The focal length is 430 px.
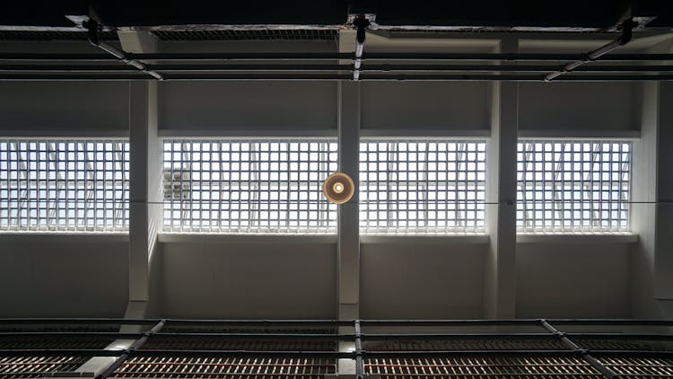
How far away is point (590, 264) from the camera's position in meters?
12.7

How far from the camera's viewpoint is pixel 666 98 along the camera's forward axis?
37.4 ft

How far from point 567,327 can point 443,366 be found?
4.69m

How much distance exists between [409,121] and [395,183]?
185 cm

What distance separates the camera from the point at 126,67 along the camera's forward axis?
225 inches

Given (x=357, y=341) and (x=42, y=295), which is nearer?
(x=357, y=341)

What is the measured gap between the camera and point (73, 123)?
12.6 metres

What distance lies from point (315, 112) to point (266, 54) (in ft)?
22.7

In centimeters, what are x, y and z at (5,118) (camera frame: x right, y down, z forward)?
(-963, -205, 1257)

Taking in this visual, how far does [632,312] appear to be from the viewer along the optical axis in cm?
1261

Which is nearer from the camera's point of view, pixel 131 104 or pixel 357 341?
pixel 357 341

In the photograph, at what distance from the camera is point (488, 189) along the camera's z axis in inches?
483

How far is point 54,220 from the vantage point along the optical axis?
12.8 m

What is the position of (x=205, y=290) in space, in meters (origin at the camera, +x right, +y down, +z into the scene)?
(-3.84, 2.97, 12.70)

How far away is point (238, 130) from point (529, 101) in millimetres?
8472

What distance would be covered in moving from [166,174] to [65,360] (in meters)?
5.33

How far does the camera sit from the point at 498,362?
10312 mm

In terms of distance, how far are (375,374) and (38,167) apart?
36.9 ft

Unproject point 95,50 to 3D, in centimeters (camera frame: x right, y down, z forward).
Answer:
(-705, -406, 1263)

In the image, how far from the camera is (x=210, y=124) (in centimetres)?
1249
